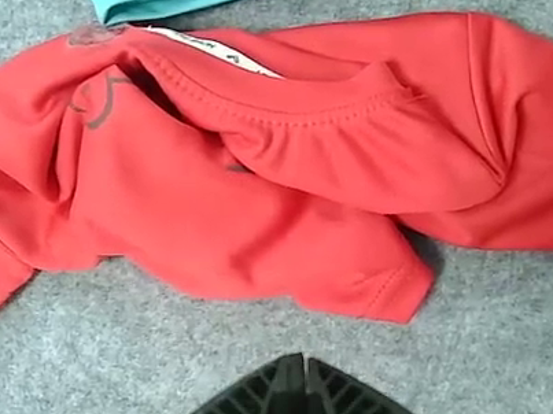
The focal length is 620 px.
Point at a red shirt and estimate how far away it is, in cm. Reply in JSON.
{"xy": [249, 169], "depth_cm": 22.9}
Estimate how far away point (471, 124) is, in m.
0.229
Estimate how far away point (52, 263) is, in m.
0.279
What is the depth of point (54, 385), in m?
0.290
